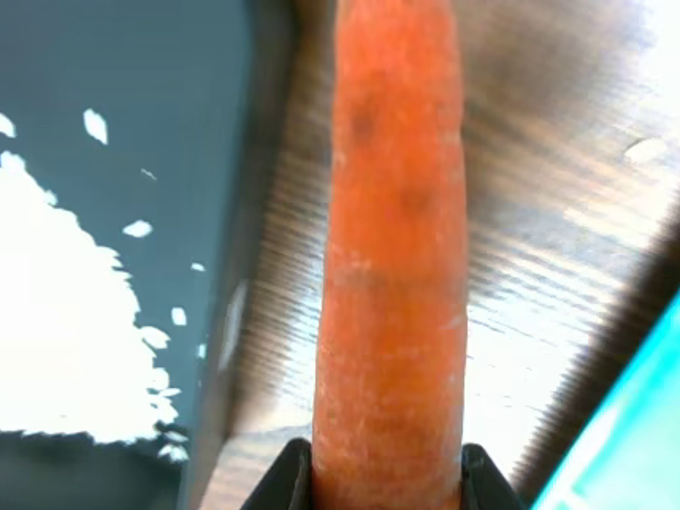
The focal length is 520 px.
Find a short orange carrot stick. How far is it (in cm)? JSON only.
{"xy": [393, 301], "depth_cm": 6.7}
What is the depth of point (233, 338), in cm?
15.6
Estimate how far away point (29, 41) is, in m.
0.128
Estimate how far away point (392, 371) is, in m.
0.067
